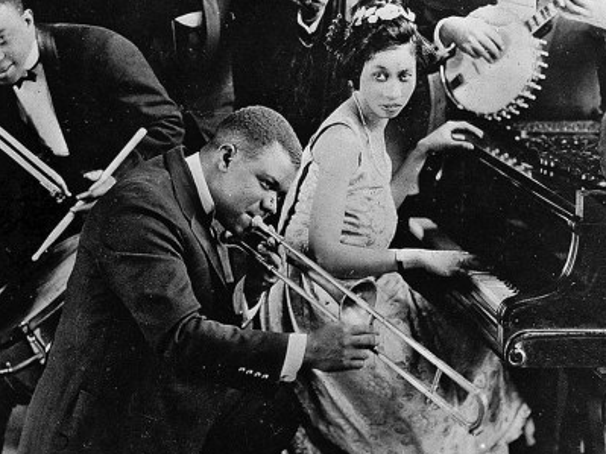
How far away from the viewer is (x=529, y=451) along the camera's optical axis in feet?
11.2

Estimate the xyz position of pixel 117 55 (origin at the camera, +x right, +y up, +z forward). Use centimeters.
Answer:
(-53, 49, 338)

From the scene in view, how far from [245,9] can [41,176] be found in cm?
75

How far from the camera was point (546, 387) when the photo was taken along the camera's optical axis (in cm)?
339

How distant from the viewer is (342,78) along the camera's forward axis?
341 cm

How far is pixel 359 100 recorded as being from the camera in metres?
3.41

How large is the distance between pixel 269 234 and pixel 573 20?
1.06 metres

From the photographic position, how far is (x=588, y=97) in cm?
343

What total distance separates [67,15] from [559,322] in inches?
63.3

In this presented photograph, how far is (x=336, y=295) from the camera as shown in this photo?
3.34 metres

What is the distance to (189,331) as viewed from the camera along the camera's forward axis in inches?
124

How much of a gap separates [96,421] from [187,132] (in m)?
0.85

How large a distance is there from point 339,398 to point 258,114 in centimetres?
82

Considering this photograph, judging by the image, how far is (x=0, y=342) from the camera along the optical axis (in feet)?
11.0

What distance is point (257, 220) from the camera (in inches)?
130

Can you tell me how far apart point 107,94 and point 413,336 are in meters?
1.11

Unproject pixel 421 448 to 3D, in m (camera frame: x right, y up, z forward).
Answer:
(0.33, -0.62, 3.35)

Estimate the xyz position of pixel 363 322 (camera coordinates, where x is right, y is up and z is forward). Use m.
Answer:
(0.17, -0.27, 3.32)
